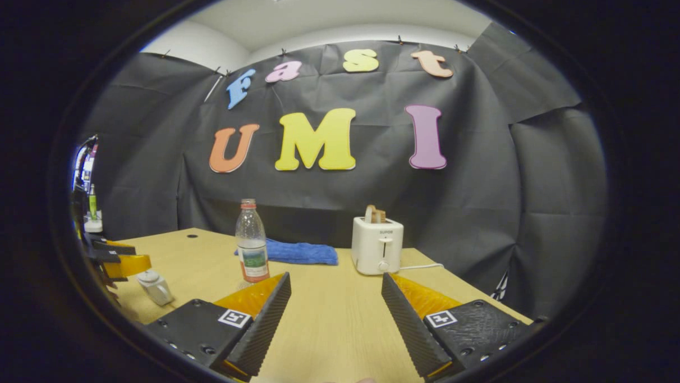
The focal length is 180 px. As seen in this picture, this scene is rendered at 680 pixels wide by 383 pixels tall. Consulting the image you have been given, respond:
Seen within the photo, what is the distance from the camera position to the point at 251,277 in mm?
307

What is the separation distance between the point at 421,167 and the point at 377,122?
0.271 m

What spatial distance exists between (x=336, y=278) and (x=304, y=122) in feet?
2.350

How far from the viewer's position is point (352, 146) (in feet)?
2.387

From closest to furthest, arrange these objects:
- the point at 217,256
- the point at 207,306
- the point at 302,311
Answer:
the point at 207,306 → the point at 302,311 → the point at 217,256

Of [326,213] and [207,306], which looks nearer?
[207,306]

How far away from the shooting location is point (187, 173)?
81.7 cm

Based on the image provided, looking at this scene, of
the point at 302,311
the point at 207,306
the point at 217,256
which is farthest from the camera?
the point at 217,256

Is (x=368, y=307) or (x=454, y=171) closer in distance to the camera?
(x=368, y=307)

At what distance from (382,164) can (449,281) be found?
51.6 centimetres

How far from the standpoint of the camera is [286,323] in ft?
0.718

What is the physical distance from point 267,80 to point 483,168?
1204mm

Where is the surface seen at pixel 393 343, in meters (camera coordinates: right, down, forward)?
(0.084, 0.251, 0.174)

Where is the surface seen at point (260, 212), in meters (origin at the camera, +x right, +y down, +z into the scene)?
(-0.355, 0.100, 0.770)

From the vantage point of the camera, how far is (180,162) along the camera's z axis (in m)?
0.801

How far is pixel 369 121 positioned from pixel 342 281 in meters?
0.674

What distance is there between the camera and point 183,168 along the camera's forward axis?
31.52 inches

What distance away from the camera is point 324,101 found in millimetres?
776

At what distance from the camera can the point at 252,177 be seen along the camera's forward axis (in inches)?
31.06

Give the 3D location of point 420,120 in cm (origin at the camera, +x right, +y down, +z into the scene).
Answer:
(33.0, -34.0, 66.4)

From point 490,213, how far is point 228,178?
47.00 inches

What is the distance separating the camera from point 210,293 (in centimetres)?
25.1

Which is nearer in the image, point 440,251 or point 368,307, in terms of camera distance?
point 368,307
